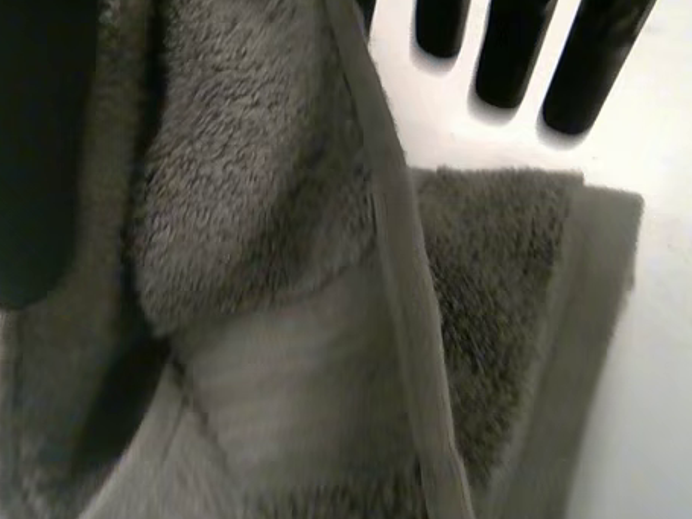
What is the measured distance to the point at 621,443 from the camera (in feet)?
0.989

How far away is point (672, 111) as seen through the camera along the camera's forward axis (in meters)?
0.413

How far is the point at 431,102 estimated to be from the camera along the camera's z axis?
432 mm

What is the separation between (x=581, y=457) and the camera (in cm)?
29.9

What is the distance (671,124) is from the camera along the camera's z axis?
407mm

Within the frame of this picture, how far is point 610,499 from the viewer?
0.288 m

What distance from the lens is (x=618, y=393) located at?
12.38 inches
